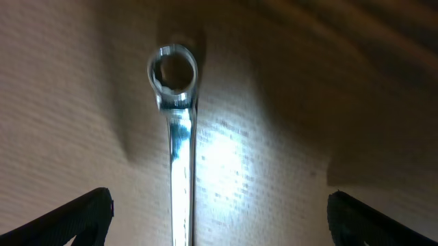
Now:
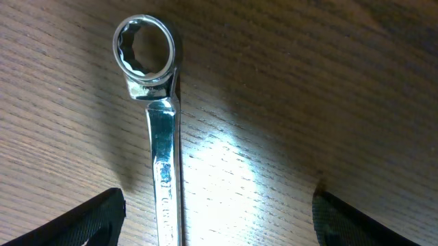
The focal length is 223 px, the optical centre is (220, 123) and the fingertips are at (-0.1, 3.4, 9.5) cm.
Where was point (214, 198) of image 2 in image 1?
[221, 194]
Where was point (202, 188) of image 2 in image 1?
[211, 185]
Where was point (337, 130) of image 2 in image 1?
[330, 141]
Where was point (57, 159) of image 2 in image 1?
[85, 158]
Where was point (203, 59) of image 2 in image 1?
[218, 80]
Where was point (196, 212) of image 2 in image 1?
[205, 206]
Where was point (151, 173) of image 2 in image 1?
[168, 171]
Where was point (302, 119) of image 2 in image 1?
[299, 131]
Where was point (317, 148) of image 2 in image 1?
[312, 155]
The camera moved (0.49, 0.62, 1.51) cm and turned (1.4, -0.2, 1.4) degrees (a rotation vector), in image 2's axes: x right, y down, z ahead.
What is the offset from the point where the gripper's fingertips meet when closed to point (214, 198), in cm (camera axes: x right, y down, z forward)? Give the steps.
Match in image 1: (221, 194)
Lens distortion: small
Without the rotation = (221, 194) rotated by (-1.4, 0.2, -1.4) degrees = (224, 200)
Shift in x = 224 - 214 = 10 px
Pixels from centre = 224 - 220 = 4 px
Depth = (focal length * move right - pixels from centre * move ahead) / shift = (223 * 0.49 - 4 * 1.51) / 10 = (109.27 - 6.04) / 10 = 103.23 / 10 = 10.3 cm
Right of the camera = (x - centre x) * depth / focal length = (214 - 220) * 10.3 / 223 = -0.3 cm
Down from the camera = (y - centre y) * depth / focal length = (198 - 123) * 10.3 / 223 = 3.5 cm
Offset = (right, down, depth) - fingertips = (-0.3, 3.5, 10.3) - (-0.1, 3.4, 9.5) = (-0.2, 0.1, 0.8) cm
Between the fingers? maybe
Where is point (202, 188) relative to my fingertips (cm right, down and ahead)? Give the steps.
Match in image 1: (211, 185)
Lens distortion: small, but there's too little parallax to triangulate reliably
Depth by eye ~ 10.0 cm
Right of the camera = (x - centre x) * depth / focal length = (202 - 220) * 10.0 / 223 = -0.8 cm
Down from the camera = (y - centre y) * depth / focal length = (188 - 123) * 10.0 / 223 = 2.9 cm
Offset = (right, down, depth) - fingertips = (-0.8, 2.9, 10.0) - (-0.1, 3.4, 9.5) = (-0.7, -0.5, 0.5) cm
Between the fingers? maybe
